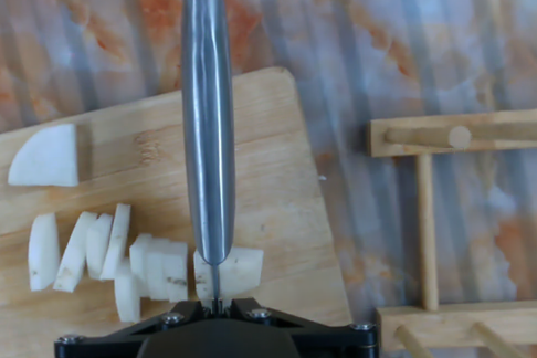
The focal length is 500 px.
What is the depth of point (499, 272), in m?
0.304
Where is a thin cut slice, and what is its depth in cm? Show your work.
Pixel: (43, 245)
Opposite edges: (43, 214), (43, 288)
Size in pixels = 288 - 214 = 74 px
Real size ≈ 4.4 cm
Depth = focal length × real size / size in pixels = 500 × 4.4 / 74 = 29.7 cm
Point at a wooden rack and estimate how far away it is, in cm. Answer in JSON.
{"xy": [497, 325], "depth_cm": 29.3}
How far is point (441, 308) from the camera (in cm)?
29.7
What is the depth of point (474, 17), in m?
0.294
